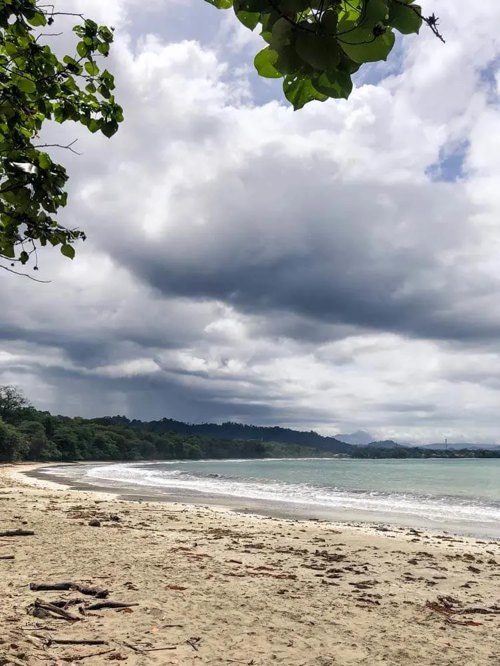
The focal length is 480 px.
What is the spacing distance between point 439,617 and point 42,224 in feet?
20.2

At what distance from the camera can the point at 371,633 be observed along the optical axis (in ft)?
16.7

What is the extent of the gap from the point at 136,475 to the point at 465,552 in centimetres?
4114

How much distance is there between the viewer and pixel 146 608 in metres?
5.34

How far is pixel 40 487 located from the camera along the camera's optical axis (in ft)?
89.1

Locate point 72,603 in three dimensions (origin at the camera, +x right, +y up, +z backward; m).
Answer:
(-1.95, -2.97, -5.29)

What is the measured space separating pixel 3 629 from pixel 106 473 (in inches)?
2055

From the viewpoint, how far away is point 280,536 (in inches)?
458

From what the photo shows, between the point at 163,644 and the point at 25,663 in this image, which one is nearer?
the point at 25,663

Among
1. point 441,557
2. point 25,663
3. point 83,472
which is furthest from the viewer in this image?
point 83,472

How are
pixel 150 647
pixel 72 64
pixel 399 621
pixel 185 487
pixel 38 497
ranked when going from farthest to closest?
1. pixel 185 487
2. pixel 38 497
3. pixel 399 621
4. pixel 150 647
5. pixel 72 64

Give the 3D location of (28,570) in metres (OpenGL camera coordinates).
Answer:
(-3.05, -3.27, -6.63)

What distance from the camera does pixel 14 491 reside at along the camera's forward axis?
21.8m

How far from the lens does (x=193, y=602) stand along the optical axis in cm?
573

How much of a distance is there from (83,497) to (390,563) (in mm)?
15687

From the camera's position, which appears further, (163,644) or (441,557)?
(441,557)

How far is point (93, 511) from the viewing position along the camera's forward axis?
1464 cm

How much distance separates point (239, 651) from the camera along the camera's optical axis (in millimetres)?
4453

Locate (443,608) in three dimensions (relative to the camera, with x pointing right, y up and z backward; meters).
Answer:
(2.49, -3.55, -6.20)

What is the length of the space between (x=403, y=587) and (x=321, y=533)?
5.36 m

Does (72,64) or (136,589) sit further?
(136,589)

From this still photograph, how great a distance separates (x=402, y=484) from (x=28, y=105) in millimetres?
41139

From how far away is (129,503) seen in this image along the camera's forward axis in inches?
747
